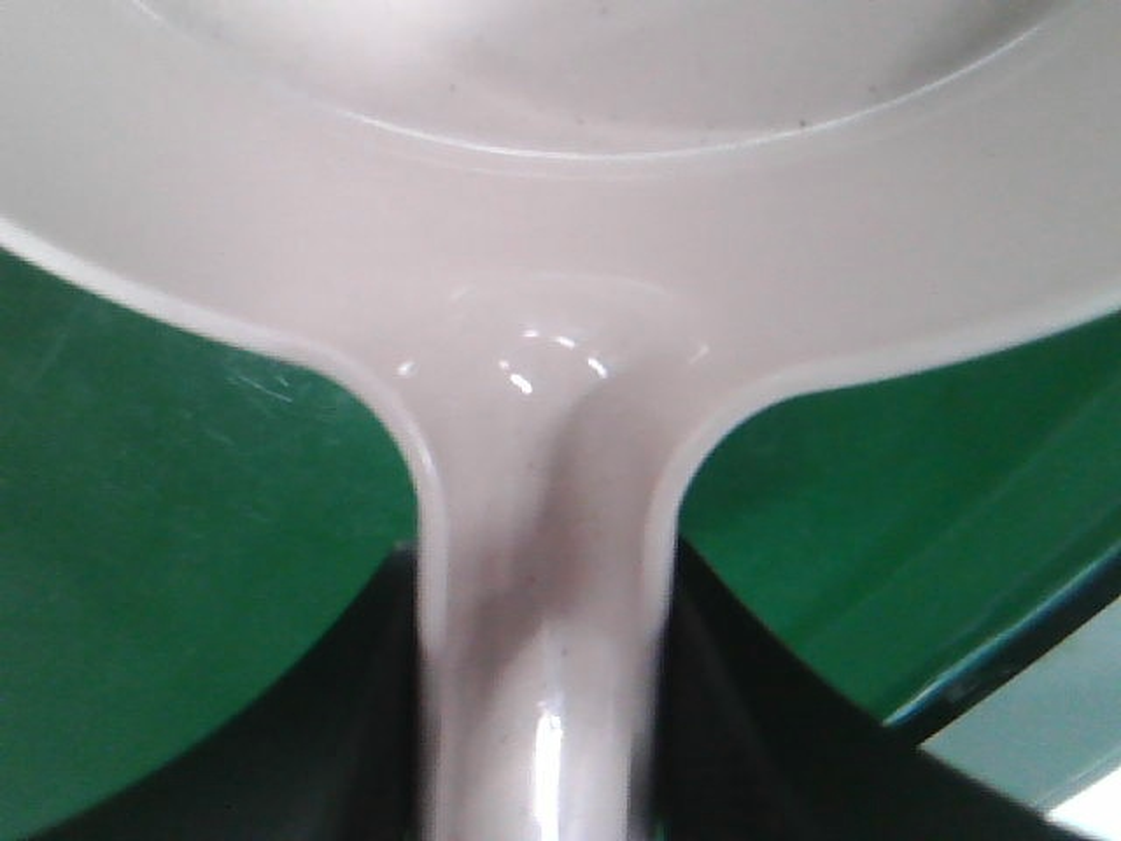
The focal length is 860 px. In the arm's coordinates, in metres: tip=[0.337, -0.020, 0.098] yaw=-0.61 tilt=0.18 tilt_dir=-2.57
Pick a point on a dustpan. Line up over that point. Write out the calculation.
Dustpan: pixel (561, 228)
Spot straight below the gripper: (535, 598)
Gap right in the image ≈ 0.001 m
Gap up in the image ≈ 0.036 m
Image right, in the arm's axes = (cos(yaw), sin(yaw)) = (cos(-0.61), sin(-0.61)) = (0.820, -0.573)
Image up, in the arm's axes = (-sin(yaw), cos(yaw)) = (0.573, 0.820)
Move = gap right · image right + gap up · image up = 0.001 · (0.820, -0.573) + 0.036 · (0.573, 0.820) = (0.021, 0.029) m
Target = tip + move = (0.337, -0.020) + (0.021, 0.029) = (0.358, 0.009) m
Distance to move = √(0.021² + 0.029²) = 0.036 m
Lined up before moving (within 0.02 m)? 0.036 ≥ 0.02, so no
